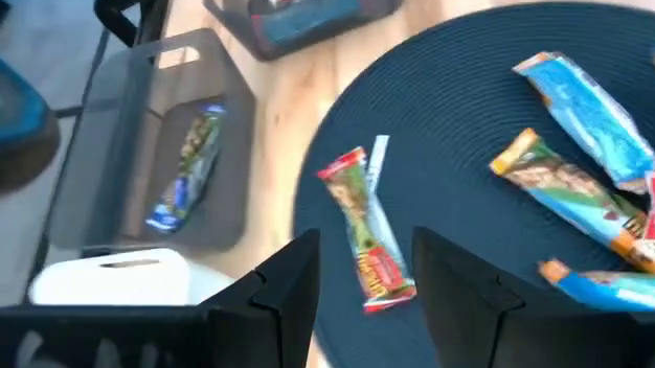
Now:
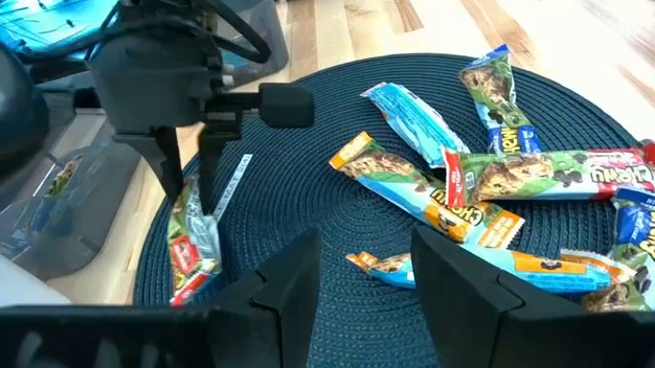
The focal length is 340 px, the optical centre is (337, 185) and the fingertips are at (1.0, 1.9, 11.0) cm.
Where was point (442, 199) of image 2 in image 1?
[637, 231]
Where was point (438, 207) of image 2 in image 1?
[633, 240]
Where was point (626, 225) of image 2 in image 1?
out of view
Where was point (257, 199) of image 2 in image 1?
[407, 195]
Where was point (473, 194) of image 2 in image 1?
out of view
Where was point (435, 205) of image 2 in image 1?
[629, 237]
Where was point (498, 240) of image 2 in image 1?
out of view
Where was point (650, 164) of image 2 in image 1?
out of view
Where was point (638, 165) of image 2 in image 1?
out of view
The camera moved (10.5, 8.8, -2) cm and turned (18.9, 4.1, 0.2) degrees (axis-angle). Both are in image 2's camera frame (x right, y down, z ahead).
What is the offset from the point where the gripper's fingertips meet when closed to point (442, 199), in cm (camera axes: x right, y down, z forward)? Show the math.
Same point in image 1: (637, 231)
Lens distortion: small
Without the rotation = (637, 231) rotated by (-18.9, -4.1, -0.2) degrees = (624, 347)
Disparity in x = 624 - 442 = 182 px
Pixels from centre = 624 - 337 = 287 px
Depth = (focal length × move right - pixels from centre × move ahead) / disparity = (340 × 10.5 - 287 × (-2)) / 182 = (3570 - (-574)) / 182 = 4144 / 182 = 22.8 cm
Right of the camera = (x - centre x) × depth / focal length = (442 - 337) × 22.8 / 340 = 7.0 cm
Down from the camera = (y - centre y) × depth / focal length = (199 - 185) × 22.8 / 340 = 0.9 cm
From the fingertips = (right, down, depth) - fingertips = (7.0, 0.9, 22.8) - (1.0, 1.9, 11.0) = (6.0, -1.0, 11.8) cm
Between the fingers? no
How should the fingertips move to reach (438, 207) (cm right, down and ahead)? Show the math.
Same point in image 1: (633, 240)
Lens distortion: small
Without the rotation = (633, 240) rotated by (-18.9, -4.1, -0.2) degrees = (623, 358)
Disparity in x = 623 - 438 = 185 px
Pixels from centre = 623 - 337 = 286 px
Depth = (focal length × move right - pixels from centre × move ahead) / disparity = (340 × 10.5 - 286 × (-2)) / 185 = (3570 - (-572)) / 185 = 4142 / 185 = 22.4 cm
Right of the camera = (x - centre x) × depth / focal length = (438 - 337) × 22.4 / 340 = 6.7 cm
Down from the camera = (y - centre y) × depth / focal length = (207 - 185) × 22.4 / 340 = 1.4 cm
From the fingertips = (right, down, depth) - fingertips = (6.7, 1.4, 22.4) - (1.0, 1.9, 11.0) = (5.7, -0.5, 11.4) cm
Between the fingers? no
